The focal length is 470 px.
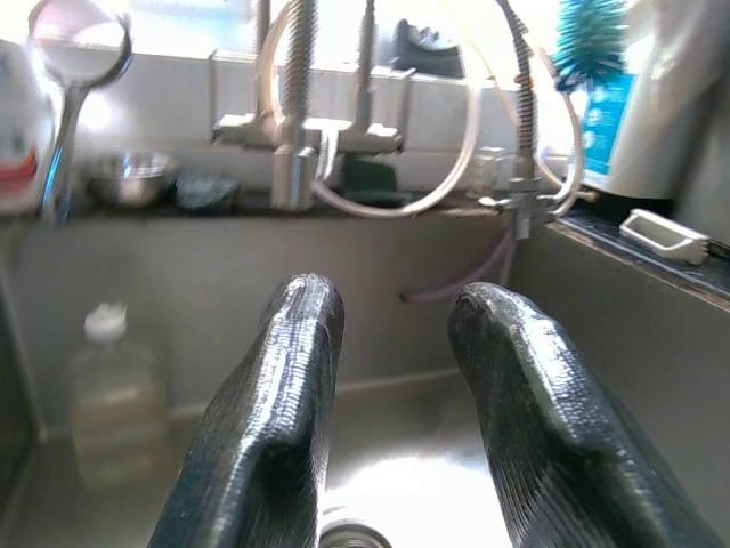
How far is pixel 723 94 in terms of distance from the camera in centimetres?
42.9

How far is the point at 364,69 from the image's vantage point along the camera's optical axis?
42.8cm

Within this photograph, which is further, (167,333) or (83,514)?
(167,333)

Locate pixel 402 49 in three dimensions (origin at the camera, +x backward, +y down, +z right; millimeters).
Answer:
(-525, -260, 41)

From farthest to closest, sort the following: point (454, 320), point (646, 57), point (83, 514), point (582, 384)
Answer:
1. point (646, 57)
2. point (83, 514)
3. point (454, 320)
4. point (582, 384)

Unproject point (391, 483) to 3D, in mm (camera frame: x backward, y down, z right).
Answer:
(-461, 209, 26)

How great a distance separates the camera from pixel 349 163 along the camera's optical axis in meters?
0.50

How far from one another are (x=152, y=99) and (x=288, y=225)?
164 mm

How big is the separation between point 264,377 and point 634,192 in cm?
53.7

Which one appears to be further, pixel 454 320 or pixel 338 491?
pixel 338 491

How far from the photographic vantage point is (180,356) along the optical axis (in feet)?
1.54

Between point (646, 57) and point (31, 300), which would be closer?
point (31, 300)

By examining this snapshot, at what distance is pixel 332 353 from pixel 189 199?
14.43 inches

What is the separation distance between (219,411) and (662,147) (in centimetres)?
53.9

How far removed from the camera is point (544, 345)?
69mm

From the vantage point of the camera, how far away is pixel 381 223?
0.48 metres

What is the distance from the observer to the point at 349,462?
478mm

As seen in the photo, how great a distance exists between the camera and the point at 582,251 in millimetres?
459

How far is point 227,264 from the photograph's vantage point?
0.45 meters

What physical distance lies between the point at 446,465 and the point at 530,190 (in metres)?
0.30

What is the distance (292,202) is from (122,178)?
204 millimetres

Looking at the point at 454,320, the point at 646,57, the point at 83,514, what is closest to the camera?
the point at 454,320

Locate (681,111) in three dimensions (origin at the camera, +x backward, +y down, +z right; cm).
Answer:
(-44.5, -16.2, 31.0)
